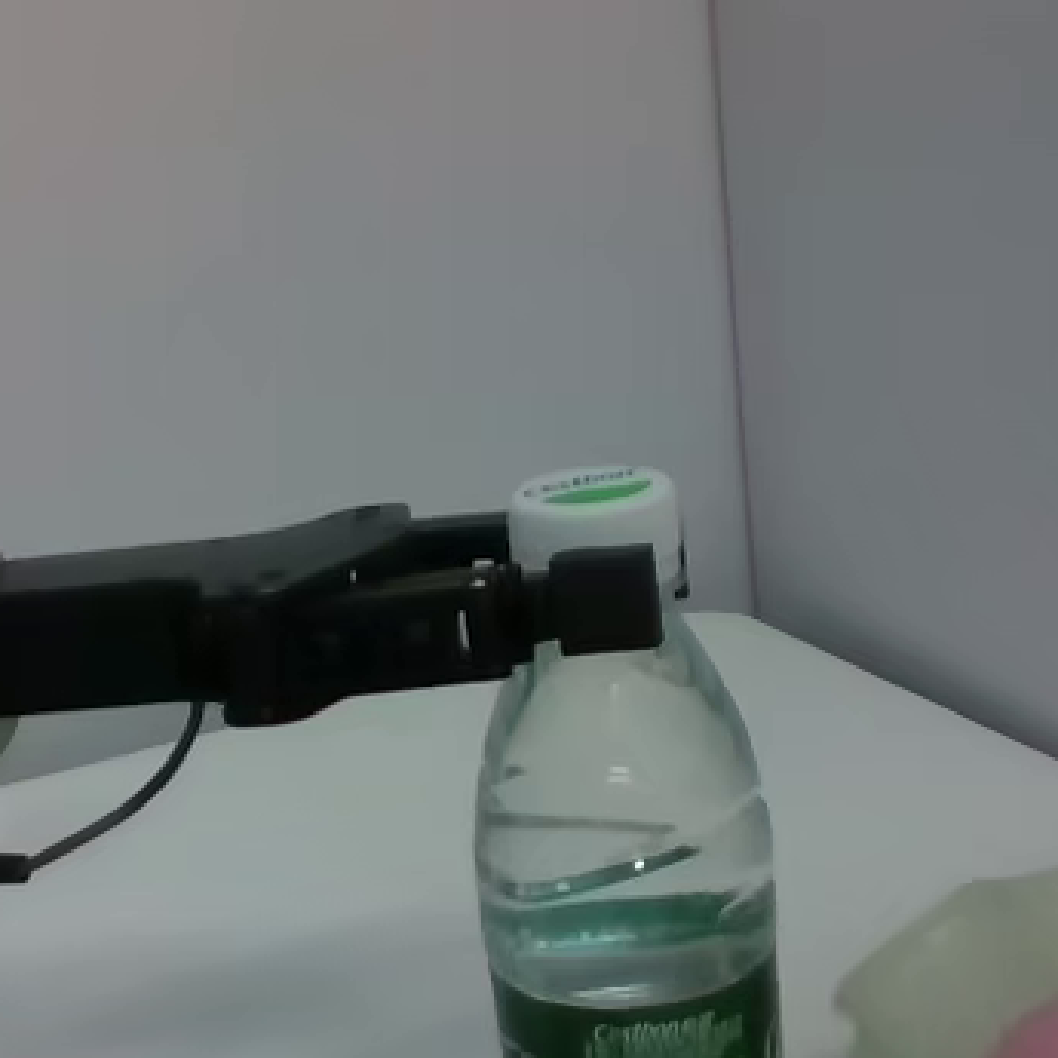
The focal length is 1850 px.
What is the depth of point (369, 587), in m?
0.36
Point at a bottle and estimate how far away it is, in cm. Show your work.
Position in the image: (621, 820)
Endpoints: (482, 912), (770, 894)
Span in the image = sqrt((770 - 482)^2 + (912 - 894)^2) = 289 px
Real span: about 5.9 cm
Depth = focal length * real span / span in the image = 1850 * 5.9 / 289 = 37.8 cm
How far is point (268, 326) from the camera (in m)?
0.75
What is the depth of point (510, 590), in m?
0.36
